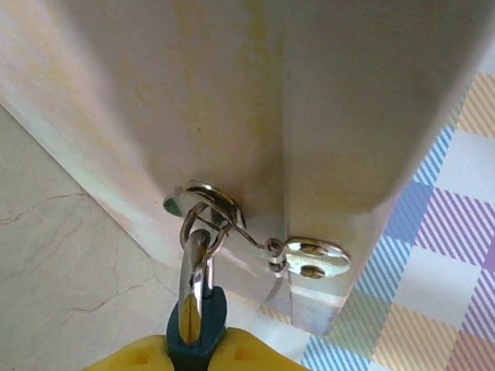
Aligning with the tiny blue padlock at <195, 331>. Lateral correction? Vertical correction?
right: 0.001 m, up: 0.013 m
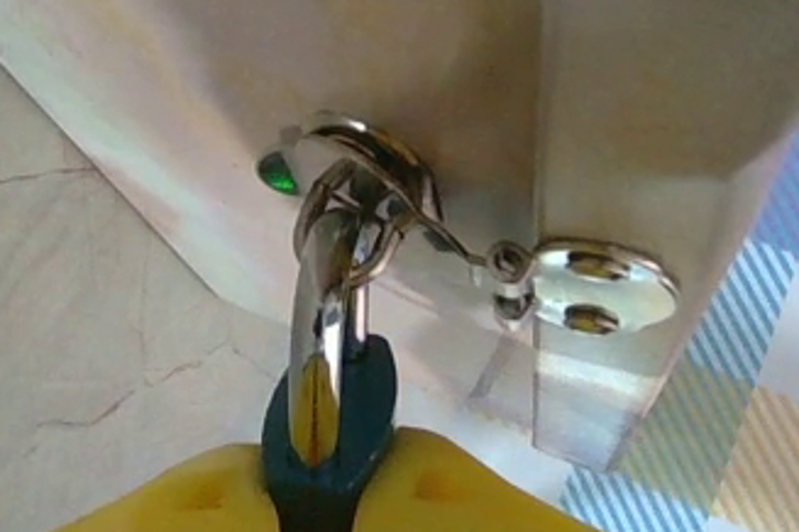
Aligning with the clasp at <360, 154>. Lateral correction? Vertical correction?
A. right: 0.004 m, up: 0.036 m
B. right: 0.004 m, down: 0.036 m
A
